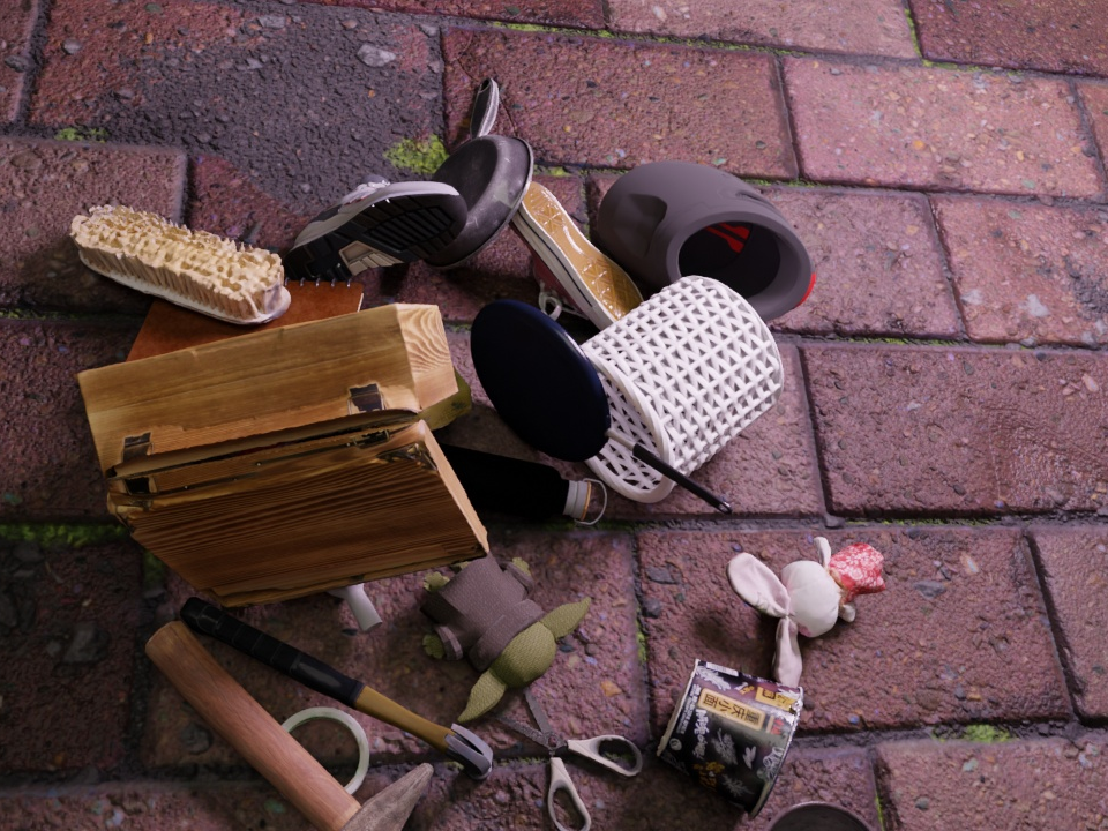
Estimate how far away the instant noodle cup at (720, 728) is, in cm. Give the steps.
Edge pixels: (802, 689), (748, 815)
True size ≈ 13.6 cm
Size in pixels = √((802 − 748)² + (815 − 689)²) = 137 px
Focal length ≈ 1060 px
Depth = focal length × true size ÷ size in pixels = 1060 × 13.6 ÷ 137 = 105.2 cm
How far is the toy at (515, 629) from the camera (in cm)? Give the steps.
Edge pixels: (420, 607), (589, 607)
True size ≈ 17.2 cm
Size in pixels = 589 − 420 = 169 px
Depth = focal length × true size ÷ size in pixels = 1060 × 17.2 ÷ 169 = 107.9 cm
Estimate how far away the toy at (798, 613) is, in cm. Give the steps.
Edge pixels: (729, 581), (884, 581)
True size ≈ 17.1 cm
Size in pixels = 884 − 729 = 155 px
Depth = focal length × true size ÷ size in pixels = 1060 × 17.1 ÷ 155 = 116.9 cm
